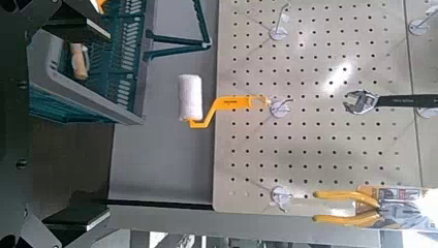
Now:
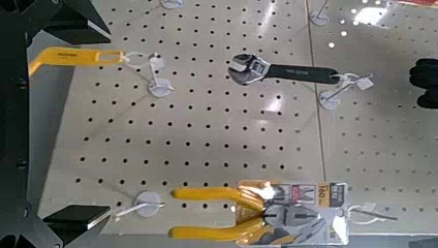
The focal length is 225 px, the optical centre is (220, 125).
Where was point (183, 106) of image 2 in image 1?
[298, 123]
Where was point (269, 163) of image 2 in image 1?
[369, 165]
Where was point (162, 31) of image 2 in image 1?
[274, 61]
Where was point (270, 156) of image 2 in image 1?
[370, 160]
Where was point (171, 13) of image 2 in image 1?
[280, 44]
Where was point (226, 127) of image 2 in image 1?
[333, 138]
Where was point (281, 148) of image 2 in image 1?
[380, 153]
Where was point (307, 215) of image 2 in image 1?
[413, 211]
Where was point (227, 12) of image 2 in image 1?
[327, 36]
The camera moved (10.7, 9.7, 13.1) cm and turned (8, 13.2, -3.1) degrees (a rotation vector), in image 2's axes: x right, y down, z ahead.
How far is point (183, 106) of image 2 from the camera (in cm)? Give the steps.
Same point in image 1: (298, 123)
Lens distortion: small
Without the rotation = (298, 123) rotated by (-8, -13.2, 3.1) degrees = (243, 157)
Disparity in x = 243 - 183 = 60 px
Pixels from centre = 243 - 220 = 23 px
Depth = (focal length * move right - pixels from centre * move ahead) / disparity = (225 * 10.7 - 23 * 13.1) / 60 = (2407.5 - 301.3) / 60 = 2106.2 / 60 = 35.1 cm
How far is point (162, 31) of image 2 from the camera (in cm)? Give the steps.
Same point in image 1: (274, 61)
Lens distortion: small
Without the rotation = (274, 61) rotated by (-8, -13.2, 3.1) degrees = (223, 97)
Disparity in y = 97 - 31 = 66 px
Pixels from centre = 97 - 125 = -28 px
Depth = (focal length * move down - pixels from centre * move ahead) / disparity = (225 * 9.7 - (-28) * 13.1) / 66 = (2182.5 - (-366.8)) / 66 = 2549.3 / 66 = 38.6 cm
